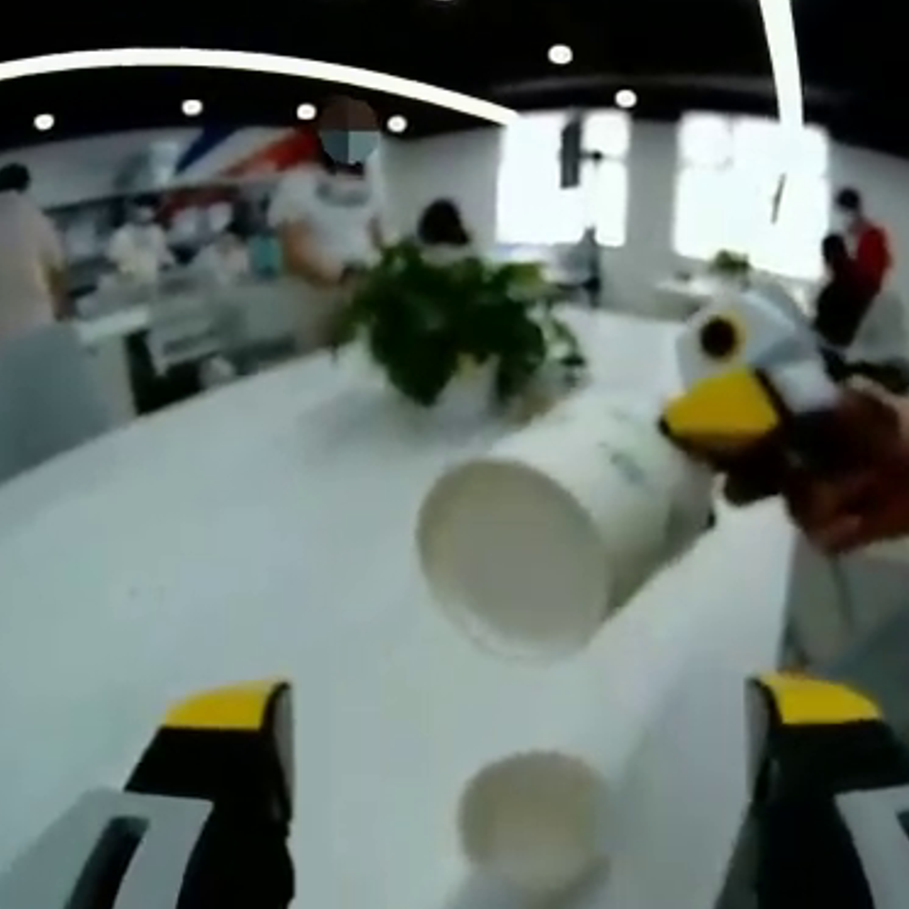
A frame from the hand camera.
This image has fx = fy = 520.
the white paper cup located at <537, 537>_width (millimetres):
47
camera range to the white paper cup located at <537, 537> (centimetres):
12.2
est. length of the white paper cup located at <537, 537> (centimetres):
8.1
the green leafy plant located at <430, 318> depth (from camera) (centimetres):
71.9
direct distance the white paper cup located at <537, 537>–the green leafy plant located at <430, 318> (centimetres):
64.9
